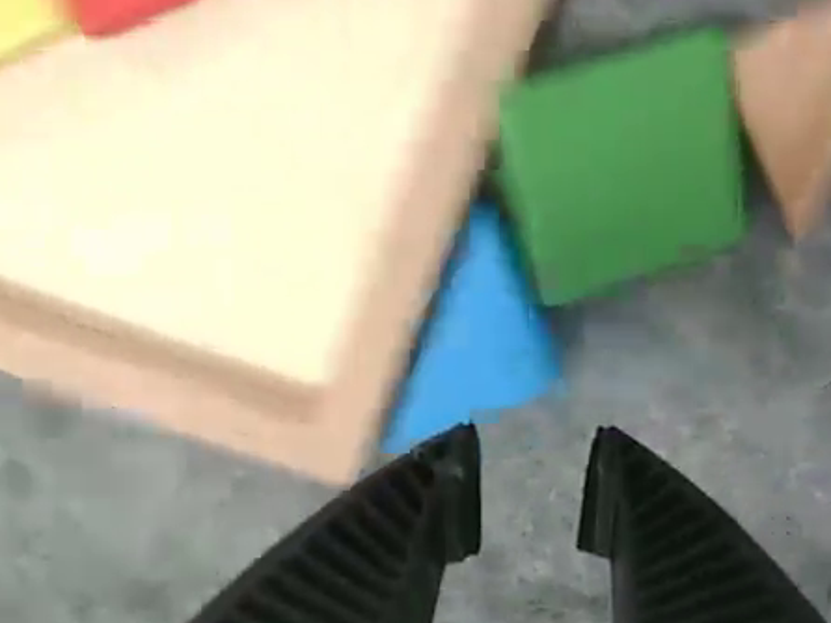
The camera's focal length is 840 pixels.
Q1. Is the green square at pixel (617,174)'s center x pixel coordinate greater than the tan triangle at pixel (813,71)'s?
A1. No

Q2. If you average the pixel positions of the green square at pixel (617,174) and the tan triangle at pixel (813,71), is the result to the right or left of the green square at pixel (617,174)?
A2. Right

